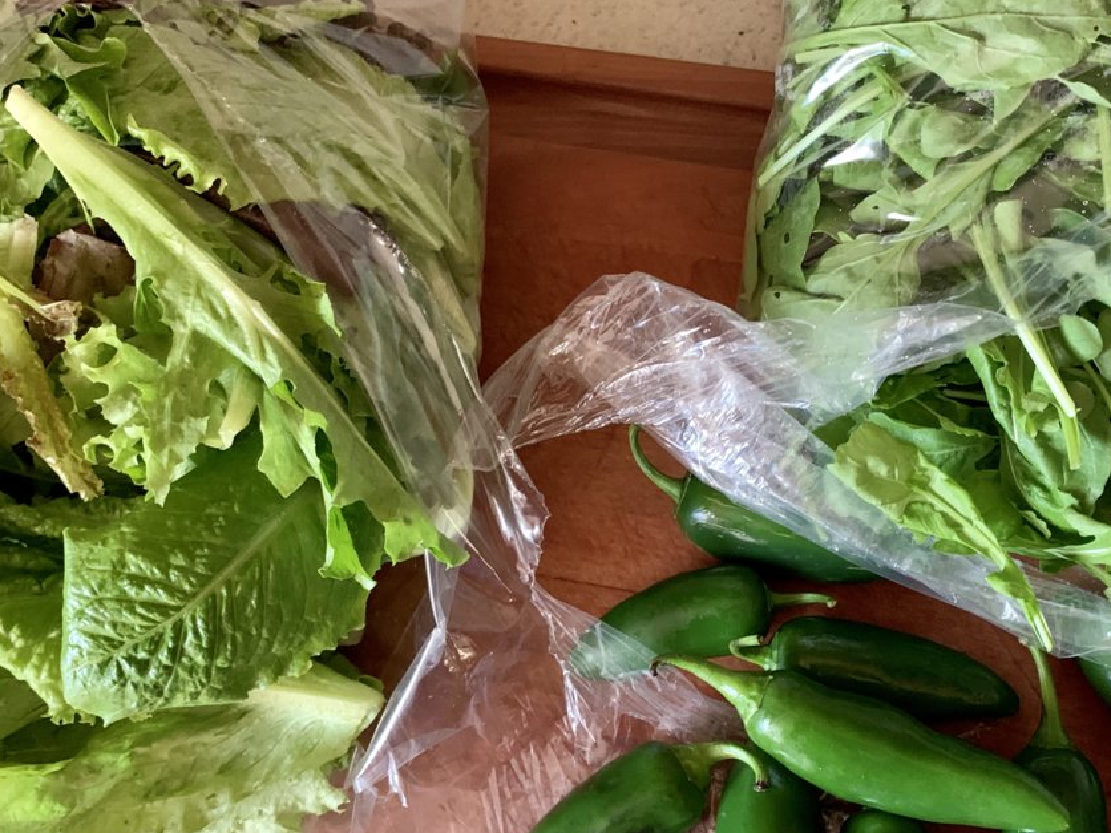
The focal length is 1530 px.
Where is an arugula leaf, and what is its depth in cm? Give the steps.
Position in the image: (929, 505)
Opposite edges: (849, 435), (1049, 630)
Apparent size = sqrt((1049 - 849)^2 + (630 - 435)^2) = 279 px
True size: about 6.5 cm
Distance from the camera = focal length * true size / apparent size = 1530 * 6.5 / 279 = 35.6 cm
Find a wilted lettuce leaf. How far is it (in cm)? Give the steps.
Position in the image: (250, 330)
Opposite edges: (25, 96), (456, 559)
Apparent size = sqrt((456 - 25)^2 + (559 - 96)^2) = 633 px
True size: about 14.7 cm
Distance from the camera = focal length * true size / apparent size = 1530 * 14.7 / 633 = 35.5 cm
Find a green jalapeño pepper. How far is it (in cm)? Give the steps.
Position in the image: (879, 752)
Opposite edges: (665, 663), (1066, 825)
Apparent size = sqrt((1066 - 665)^2 + (825 - 663)^2) = 432 px
True size: about 10.9 cm
Distance from the camera = focal length * true size / apparent size = 1530 * 10.9 / 432 = 38.6 cm
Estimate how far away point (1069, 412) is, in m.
0.337
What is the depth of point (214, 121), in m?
0.374
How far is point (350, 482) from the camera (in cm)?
34.9
